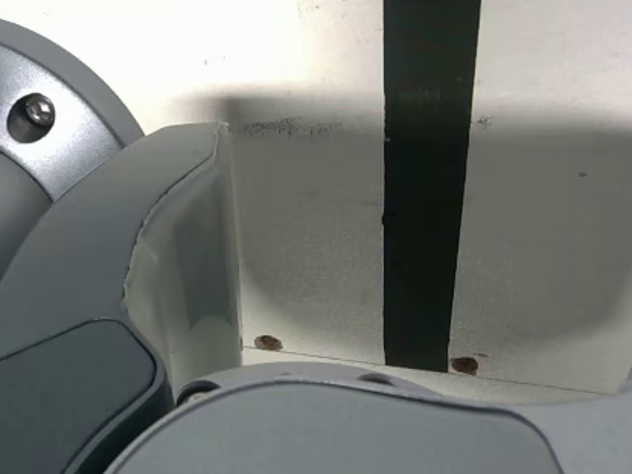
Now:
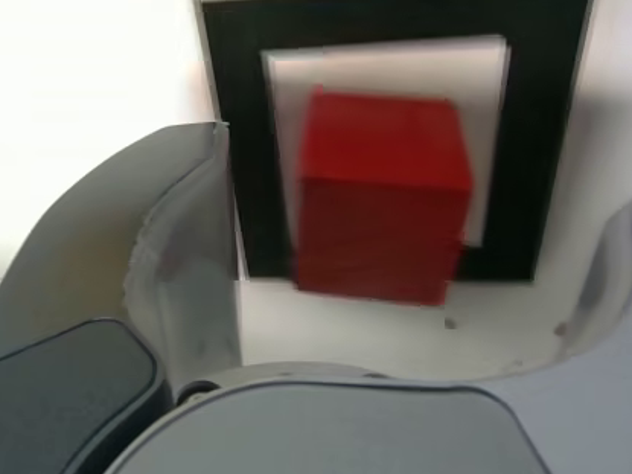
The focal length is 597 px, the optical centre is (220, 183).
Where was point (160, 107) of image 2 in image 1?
out of view
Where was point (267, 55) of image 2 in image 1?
out of view
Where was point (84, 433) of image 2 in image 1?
on the gripper
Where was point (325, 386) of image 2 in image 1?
on the gripper
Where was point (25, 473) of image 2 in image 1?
on the gripper
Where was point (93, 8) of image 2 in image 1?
out of view
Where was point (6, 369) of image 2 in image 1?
on the gripper
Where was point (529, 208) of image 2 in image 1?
out of view
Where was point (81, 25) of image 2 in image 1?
out of view
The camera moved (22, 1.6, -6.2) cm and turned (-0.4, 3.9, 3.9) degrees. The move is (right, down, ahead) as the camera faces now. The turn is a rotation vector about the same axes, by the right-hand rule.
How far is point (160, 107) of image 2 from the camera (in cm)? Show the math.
Same point in image 1: out of view, so can't triangulate
Depth: about 18.1 cm
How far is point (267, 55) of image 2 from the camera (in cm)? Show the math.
Same point in image 1: out of view, so can't triangulate
Depth: about 16.4 cm
